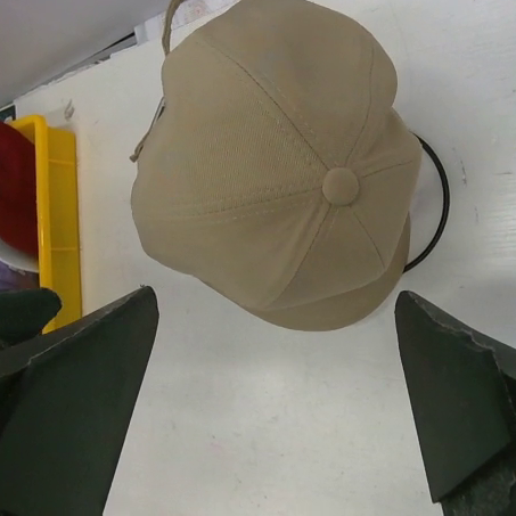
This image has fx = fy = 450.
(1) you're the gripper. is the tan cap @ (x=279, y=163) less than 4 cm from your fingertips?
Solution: no
